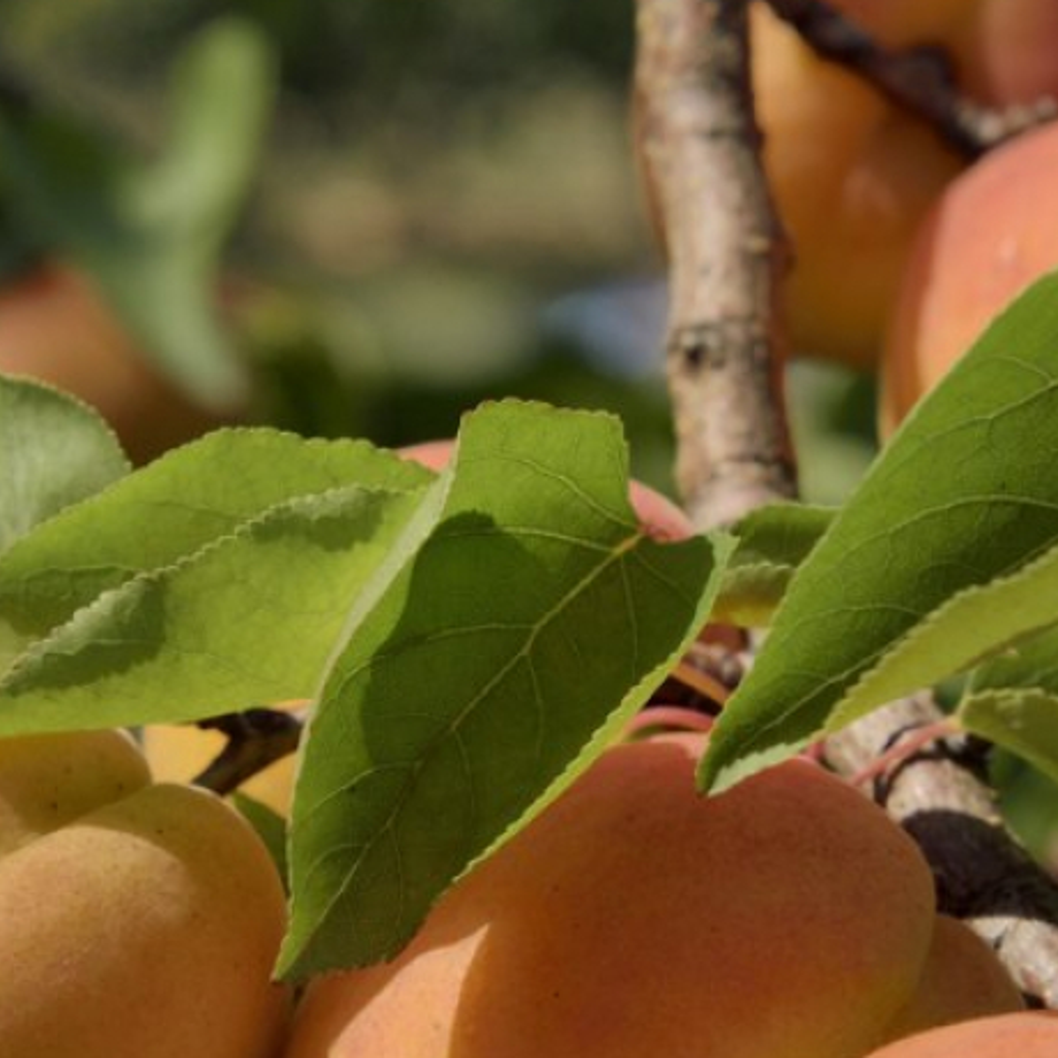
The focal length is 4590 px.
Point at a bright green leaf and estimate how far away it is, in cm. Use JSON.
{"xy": [484, 677], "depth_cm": 32.7}
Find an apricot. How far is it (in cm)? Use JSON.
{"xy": [1031, 226], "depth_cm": 44.3}
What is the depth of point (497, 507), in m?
0.33
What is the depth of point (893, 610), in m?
0.30
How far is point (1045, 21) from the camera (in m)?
0.50
